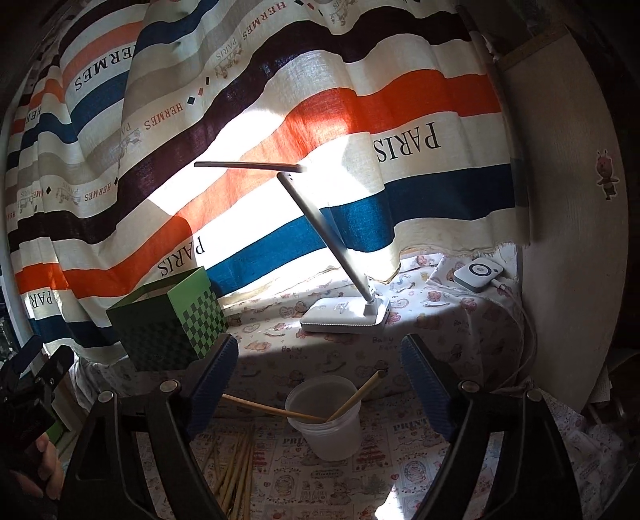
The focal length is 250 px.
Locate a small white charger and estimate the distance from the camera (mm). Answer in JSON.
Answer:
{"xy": [478, 274], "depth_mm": 349}

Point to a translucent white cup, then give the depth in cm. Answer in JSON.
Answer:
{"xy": [327, 420], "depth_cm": 24.9}

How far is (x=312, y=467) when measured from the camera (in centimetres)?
26.8

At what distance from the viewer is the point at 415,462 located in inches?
9.16

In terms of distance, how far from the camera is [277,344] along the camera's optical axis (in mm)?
359

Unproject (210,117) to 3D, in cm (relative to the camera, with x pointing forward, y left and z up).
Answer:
(34.9, 19.8, 27.7)

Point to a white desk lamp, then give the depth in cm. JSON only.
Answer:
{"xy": [348, 314], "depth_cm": 35.0}

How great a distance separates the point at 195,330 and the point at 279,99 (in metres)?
0.361

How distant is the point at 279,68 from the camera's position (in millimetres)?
240

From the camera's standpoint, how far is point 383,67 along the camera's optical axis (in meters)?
0.247

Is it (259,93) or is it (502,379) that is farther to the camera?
(502,379)

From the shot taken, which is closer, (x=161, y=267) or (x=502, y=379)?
(x=502, y=379)

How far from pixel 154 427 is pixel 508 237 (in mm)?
408

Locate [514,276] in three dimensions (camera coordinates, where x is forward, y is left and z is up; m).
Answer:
(0.322, -0.331, -0.010)

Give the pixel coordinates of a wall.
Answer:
[568, 239]

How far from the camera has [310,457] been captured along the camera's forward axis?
28.7 centimetres

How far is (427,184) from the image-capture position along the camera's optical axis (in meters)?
0.305

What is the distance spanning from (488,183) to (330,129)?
0.733 feet

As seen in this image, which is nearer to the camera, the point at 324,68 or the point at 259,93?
the point at 324,68

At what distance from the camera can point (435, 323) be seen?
330 mm

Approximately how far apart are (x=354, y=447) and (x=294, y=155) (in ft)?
1.404
